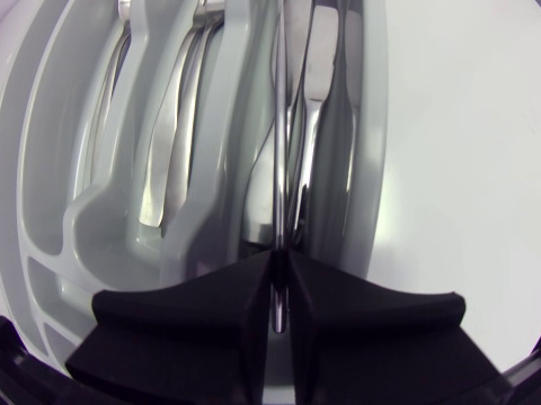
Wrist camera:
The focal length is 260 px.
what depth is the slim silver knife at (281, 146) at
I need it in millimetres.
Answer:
118 mm.
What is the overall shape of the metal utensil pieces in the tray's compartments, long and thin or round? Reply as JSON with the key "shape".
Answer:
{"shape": "long and thin"}
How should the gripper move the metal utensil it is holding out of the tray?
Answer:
Keep a firm grip and lift it slowly so it doesn't knock against the other utensils or the tray's dividers.
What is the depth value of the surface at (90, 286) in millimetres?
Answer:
96 mm.
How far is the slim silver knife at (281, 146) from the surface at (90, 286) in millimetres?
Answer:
115 mm.
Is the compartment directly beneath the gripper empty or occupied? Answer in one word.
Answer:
Occupied
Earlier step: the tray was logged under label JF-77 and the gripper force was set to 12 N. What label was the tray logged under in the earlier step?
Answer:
The tray was logged under label JF-77.
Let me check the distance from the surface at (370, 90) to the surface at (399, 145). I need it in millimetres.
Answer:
60 mm.
